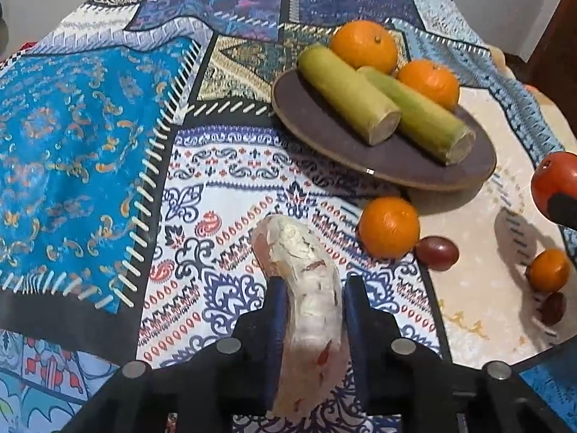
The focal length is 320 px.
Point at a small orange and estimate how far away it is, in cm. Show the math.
Location: (390, 225)
Edges: (389, 196), (389, 258)
Apparent size = 258 - 196 = 62 px
Real size ~ 3.6 cm
Depth = focal length * real size / apparent size = 320 * 3.6 / 62 = 18.6 cm
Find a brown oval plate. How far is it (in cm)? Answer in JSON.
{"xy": [301, 109], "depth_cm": 23.4}
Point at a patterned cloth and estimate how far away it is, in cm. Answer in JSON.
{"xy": [110, 174], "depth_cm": 18.6}
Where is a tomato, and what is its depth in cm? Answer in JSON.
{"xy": [561, 172], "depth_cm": 15.3}
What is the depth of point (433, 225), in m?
0.21
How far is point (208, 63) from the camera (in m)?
0.27
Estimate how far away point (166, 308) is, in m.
0.15
